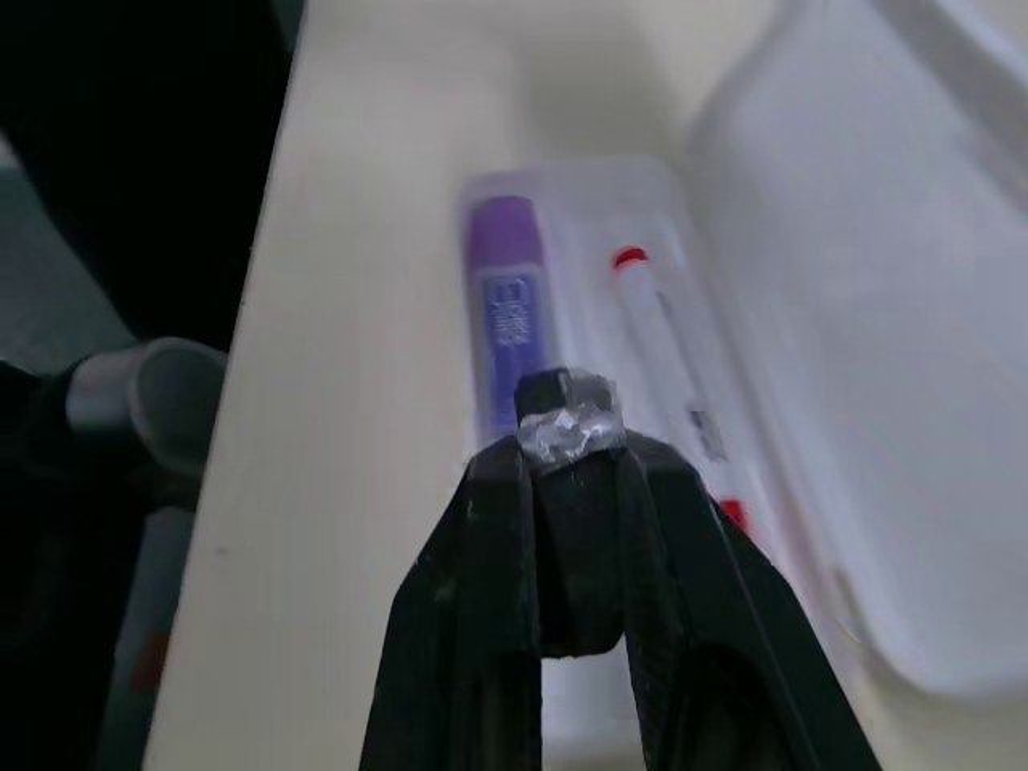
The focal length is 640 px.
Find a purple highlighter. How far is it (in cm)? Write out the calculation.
Location: (508, 289)
Edge pixels: (472, 320), (550, 314)
Size in the image = sqrt((550 - 472)^2 + (320 - 314)^2) = 78 px
Real size: about 2.7 cm
Depth = focal length * real size / size in the image = 640 * 2.7 / 78 = 22.2 cm
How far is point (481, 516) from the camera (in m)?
0.07
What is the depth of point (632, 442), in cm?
8.8
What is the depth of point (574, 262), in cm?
23.9
